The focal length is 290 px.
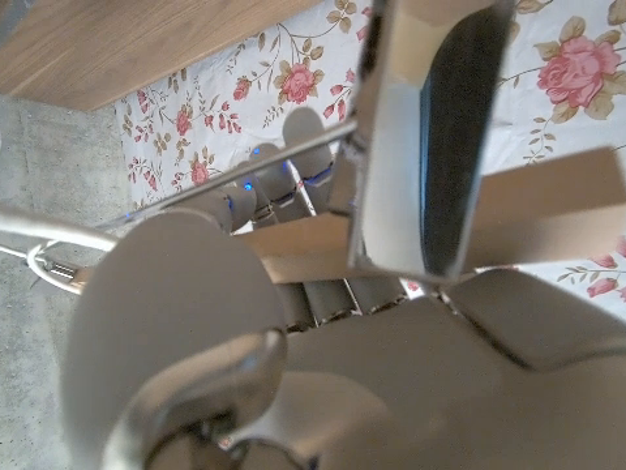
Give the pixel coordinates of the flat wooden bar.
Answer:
(544, 196)

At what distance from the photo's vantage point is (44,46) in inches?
17.25

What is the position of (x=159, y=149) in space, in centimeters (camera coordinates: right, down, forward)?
(-38.1, -19.4, 67.8)

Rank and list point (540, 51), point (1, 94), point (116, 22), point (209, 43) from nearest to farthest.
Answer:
point (540, 51), point (116, 22), point (209, 43), point (1, 94)

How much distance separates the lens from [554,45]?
13.40 inches

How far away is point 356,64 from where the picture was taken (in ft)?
1.431

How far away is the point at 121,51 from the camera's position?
0.485 m

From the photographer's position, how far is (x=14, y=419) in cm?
57.9

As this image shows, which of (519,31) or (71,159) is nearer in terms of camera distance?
(519,31)

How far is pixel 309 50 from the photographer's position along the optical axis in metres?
0.468

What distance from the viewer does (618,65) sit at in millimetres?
322

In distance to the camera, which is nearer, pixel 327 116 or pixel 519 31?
pixel 519 31

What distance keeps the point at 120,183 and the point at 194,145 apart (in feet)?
1.117

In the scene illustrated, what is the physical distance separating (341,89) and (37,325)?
32.95 inches

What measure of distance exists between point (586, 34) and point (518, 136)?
9.5cm

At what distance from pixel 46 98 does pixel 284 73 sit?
1.984 feet

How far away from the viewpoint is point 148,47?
48.4cm

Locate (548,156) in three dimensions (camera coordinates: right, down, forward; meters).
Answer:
(0.250, -0.078, 0.351)
